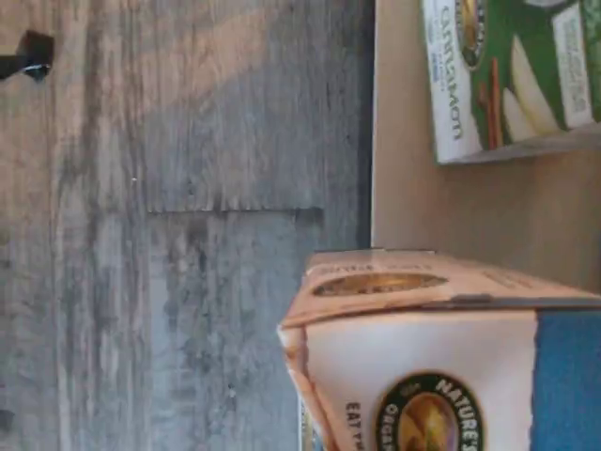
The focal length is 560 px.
**I'd like the distance from the camera to the spot at column 305, row 239. Round it. Use a full sentence.**
The spot at column 305, row 239 sits 17 in from the camera.

**Depth estimate for the spot at column 154, row 24, please. Round it. Use a full sentence.**
The distance between the lens and the spot at column 154, row 24 is 16 in.

**camera to the spot at column 461, row 253 distance pls
Round it. Use a full sentence.**
The distance from the camera to the spot at column 461, row 253 is 14 in.

**Can you tell if the spot at column 123, row 125 is more than 7.2 in away from the camera?**
Yes.

**How far away does the spot at column 386, row 126 sit from the point where this was shot? Round it. Use a full sentence.**
The camera depth at the spot at column 386, row 126 is 14 in.

**please estimate depth for the spot at column 151, row 419
Round it. Use a full sentence.**
The range from the camera to the spot at column 151, row 419 is 17 in.

